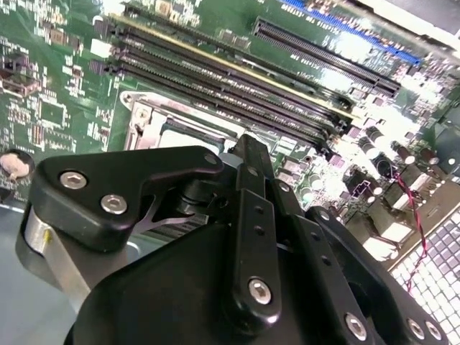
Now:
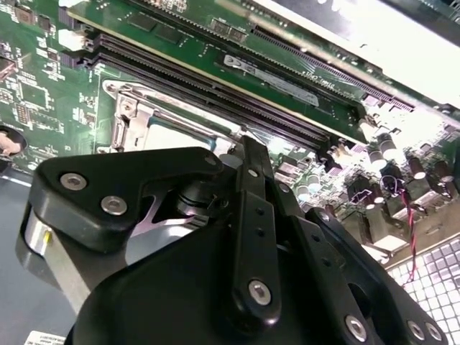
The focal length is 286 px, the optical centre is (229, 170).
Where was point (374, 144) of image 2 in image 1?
[364, 138]
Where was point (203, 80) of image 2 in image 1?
[212, 84]
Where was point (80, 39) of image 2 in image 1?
[109, 48]
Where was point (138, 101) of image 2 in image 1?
[153, 109]
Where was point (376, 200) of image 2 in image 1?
[375, 192]
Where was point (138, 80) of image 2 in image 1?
[153, 90]
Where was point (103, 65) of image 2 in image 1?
[122, 76]
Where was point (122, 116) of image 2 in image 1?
[136, 126]
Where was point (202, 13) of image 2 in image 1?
[212, 26]
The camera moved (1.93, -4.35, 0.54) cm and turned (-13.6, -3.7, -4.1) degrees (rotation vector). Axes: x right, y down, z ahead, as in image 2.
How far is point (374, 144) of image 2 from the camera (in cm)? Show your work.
Same point in image 1: (364, 138)
Lens distortion: small
Corrected for the turn = (364, 138) rotated by (13.6, 3.7, 4.1) degrees = (400, 75)
Disparity in y = 75 − 144 = -69 px
Pixels from centre = 75 − 170 = -95 px
Depth = (focal length × move down − pixels from centre × move ahead) ÷ disparity = (286 × (-4.35) − (-95) × 0.54) ÷ (-69) = (-1244.1 − (-51.3)) ÷ (-69) = -1192.8 ÷ (-69) = 17.3 cm
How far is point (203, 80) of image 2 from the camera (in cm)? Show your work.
Same point in image 1: (212, 84)
Lens distortion: small
Corrected for the turn = (212, 84) rotated by (13.6, 3.7, 4.1) degrees = (239, 2)
Disparity in y = 2 − 80 = -78 px
Pixels from centre = 2 − 170 = -168 px
Depth = (focal length × move down − pixels from centre × move ahead) ÷ disparity = (286 × (-4.35) − (-168) × 0.54) ÷ (-78) = (-1244.1 − (-90.72)) ÷ (-78) = -1153.38 ÷ (-78) = 14.8 cm
